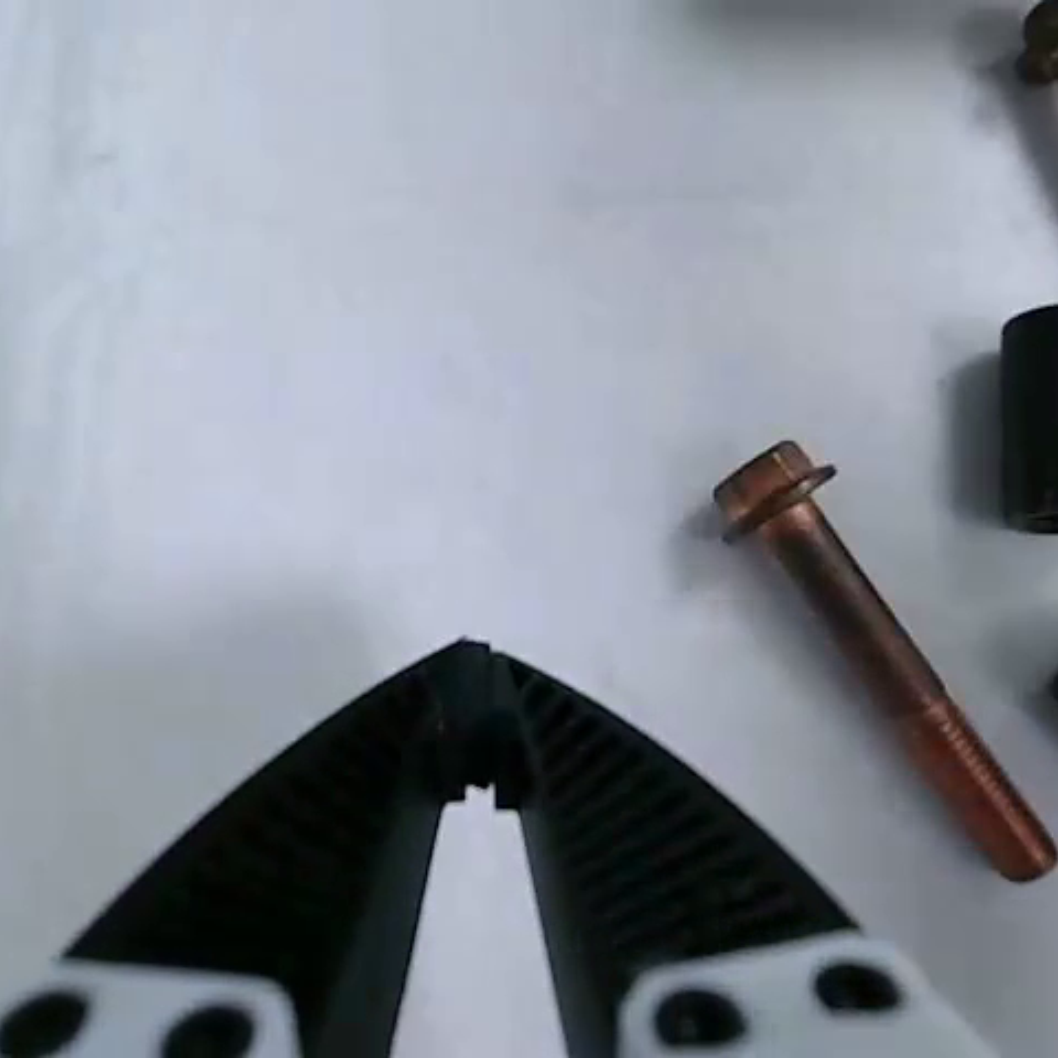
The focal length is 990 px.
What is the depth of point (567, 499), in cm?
16.9
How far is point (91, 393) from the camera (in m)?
0.176
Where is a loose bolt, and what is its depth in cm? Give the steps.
Position in the image: (878, 664)
Edges: (746, 463), (1055, 846)
Span in the image = sqrt((1055 - 746)^2 + (846 - 463)^2) = 492 px
Real span: about 7.2 cm
Depth = focal length * real span / span in the image = 990 * 7.2 / 492 = 14.5 cm
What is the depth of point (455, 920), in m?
0.153
